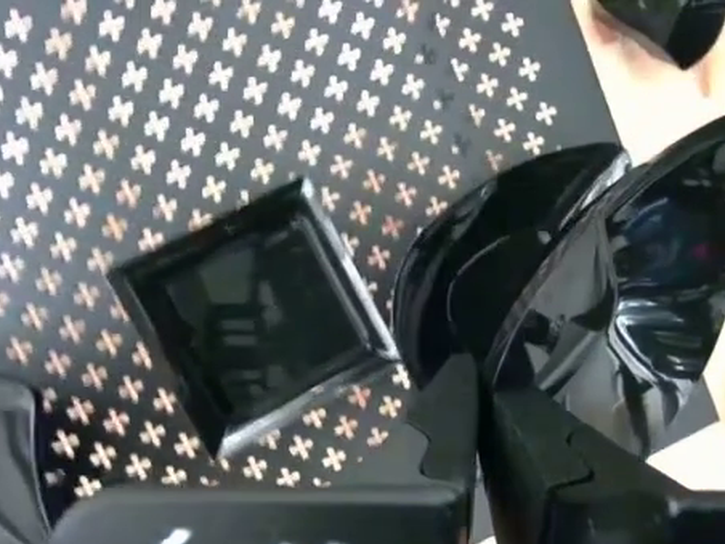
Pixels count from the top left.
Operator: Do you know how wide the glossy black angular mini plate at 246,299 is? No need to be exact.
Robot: 60 mm.
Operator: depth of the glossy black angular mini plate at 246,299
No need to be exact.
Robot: 159 mm.
